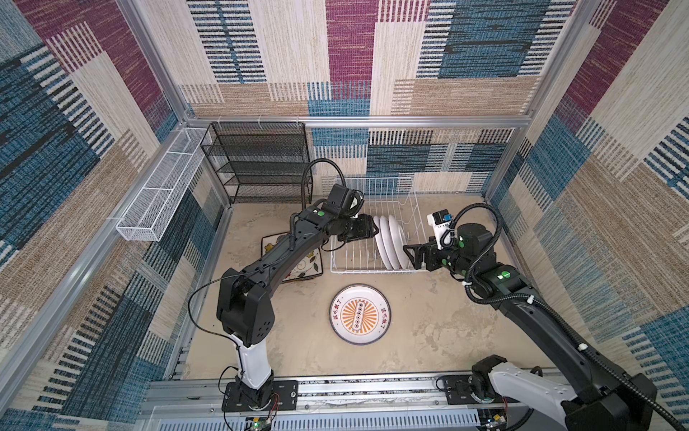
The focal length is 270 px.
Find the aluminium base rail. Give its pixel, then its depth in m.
(404, 403), 0.742 m
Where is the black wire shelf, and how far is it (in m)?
(256, 162), 1.113 m
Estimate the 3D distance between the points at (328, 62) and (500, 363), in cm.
94.1
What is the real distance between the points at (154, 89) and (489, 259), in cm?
102.5
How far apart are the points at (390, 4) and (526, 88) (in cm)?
52.8
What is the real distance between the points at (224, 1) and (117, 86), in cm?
34.3
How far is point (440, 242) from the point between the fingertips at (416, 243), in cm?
11.7
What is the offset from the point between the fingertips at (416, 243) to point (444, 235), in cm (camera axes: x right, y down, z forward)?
3.7, -2.7, -11.7
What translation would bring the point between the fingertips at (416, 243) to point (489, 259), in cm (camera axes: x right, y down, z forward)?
10.2, 2.0, -20.1
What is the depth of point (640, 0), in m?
0.60
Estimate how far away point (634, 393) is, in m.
0.37
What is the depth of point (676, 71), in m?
0.54
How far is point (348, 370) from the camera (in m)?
0.79
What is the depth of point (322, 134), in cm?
102.9
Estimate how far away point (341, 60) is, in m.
0.82
